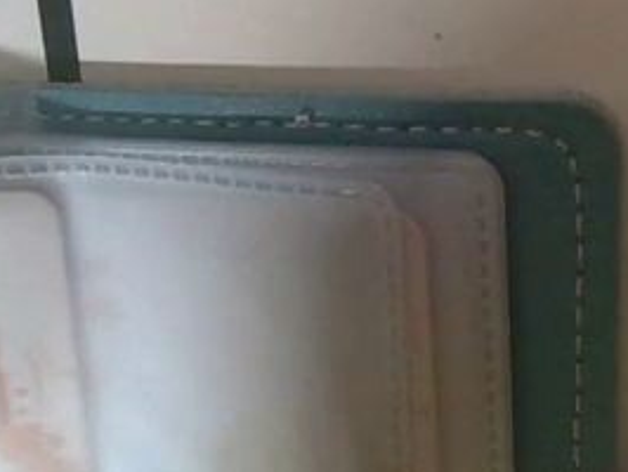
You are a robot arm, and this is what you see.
Input: What's the z-distance of the spot at pixel 624,225 from the camera, in centimeters? Answer in JSON.
Output: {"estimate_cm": 8.1}
Input: Has the spot at pixel 27,105 got more than 5 cm of space between it and the camera? Answer in JSON.
Output: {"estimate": true}
Input: Quick one: depth of the spot at pixel 157,102, in centimeters? Answer in JSON.
Output: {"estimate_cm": 9.5}
Input: Guess how far the spot at pixel 83,199 is from the lens. I need it in centimeters. Answer in JSON.
Output: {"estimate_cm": 9.5}
Input: How far off is the spot at pixel 329,20 from whoever took this picture, in centimeters? Answer in JSON.
Output: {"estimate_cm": 8.5}
